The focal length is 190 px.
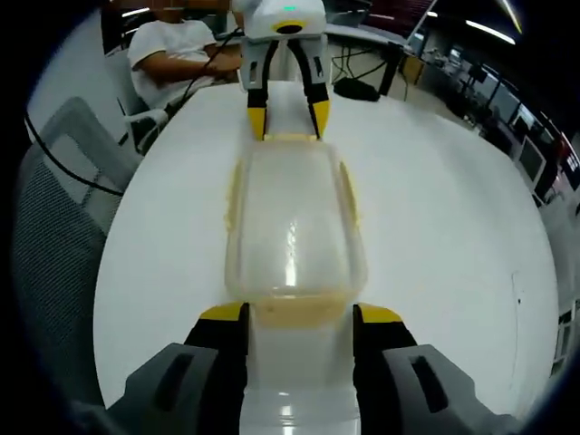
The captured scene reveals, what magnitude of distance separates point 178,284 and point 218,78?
79.4 centimetres

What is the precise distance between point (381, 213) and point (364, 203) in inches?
0.76

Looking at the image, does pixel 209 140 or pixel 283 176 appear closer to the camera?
pixel 283 176

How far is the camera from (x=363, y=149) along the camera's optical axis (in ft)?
0.752

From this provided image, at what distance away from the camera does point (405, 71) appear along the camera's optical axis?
2.796 metres

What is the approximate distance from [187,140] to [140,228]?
142mm

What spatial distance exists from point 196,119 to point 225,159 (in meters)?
0.135

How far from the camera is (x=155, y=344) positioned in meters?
0.100

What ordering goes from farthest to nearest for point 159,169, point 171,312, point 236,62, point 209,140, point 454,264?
point 236,62
point 209,140
point 159,169
point 454,264
point 171,312

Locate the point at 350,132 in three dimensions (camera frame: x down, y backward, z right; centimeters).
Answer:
(-12.4, -24.6, 7.5)

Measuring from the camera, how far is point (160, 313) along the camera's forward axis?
116 mm

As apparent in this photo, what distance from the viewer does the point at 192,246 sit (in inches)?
5.85

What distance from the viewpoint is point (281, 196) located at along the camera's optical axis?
0.586 feet

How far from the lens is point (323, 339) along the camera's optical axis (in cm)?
12.0

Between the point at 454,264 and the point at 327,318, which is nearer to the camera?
the point at 327,318

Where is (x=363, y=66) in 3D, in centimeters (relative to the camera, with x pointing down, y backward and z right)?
(-219.7, -197.5, 94.6)

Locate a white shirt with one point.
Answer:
(177, 54)

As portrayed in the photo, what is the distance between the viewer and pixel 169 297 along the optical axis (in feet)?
0.407
